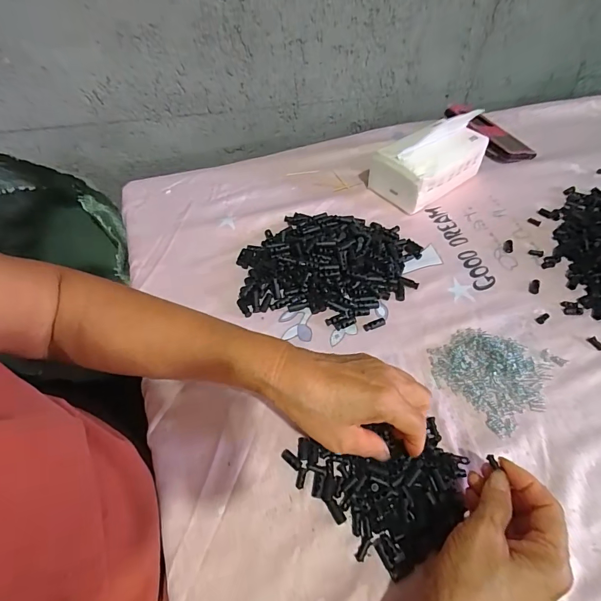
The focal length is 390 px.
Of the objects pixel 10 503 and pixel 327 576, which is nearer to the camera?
pixel 10 503

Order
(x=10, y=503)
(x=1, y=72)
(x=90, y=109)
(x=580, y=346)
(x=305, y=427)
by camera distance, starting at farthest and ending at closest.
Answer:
(x=90, y=109) > (x=1, y=72) > (x=580, y=346) > (x=305, y=427) > (x=10, y=503)

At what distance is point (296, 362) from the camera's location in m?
0.305

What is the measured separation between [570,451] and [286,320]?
0.998ft

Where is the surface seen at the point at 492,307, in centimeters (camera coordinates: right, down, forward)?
(23.0, 0.8, 46.5)

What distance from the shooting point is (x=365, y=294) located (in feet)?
1.518

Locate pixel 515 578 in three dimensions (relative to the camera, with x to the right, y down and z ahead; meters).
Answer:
(0.133, 0.173, 0.241)

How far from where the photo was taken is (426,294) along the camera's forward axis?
0.472 m

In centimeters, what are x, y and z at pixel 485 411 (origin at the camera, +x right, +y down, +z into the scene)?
(18.3, 11.0, 38.5)

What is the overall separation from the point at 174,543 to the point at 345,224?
395mm

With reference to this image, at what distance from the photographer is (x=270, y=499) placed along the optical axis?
333 millimetres

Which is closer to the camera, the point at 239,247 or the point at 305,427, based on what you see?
the point at 305,427

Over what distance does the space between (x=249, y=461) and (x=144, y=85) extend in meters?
0.726

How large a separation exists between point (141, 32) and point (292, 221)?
1.531 feet

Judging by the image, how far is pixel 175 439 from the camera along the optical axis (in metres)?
0.361

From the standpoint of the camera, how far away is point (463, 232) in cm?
54.1

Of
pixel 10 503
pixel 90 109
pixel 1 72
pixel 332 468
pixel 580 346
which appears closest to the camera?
pixel 10 503

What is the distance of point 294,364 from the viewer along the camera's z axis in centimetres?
30.3

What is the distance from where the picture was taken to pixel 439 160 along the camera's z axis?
531 millimetres

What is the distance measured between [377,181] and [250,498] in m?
0.450

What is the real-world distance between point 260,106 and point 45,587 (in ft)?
2.777

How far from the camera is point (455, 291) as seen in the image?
1.565 feet
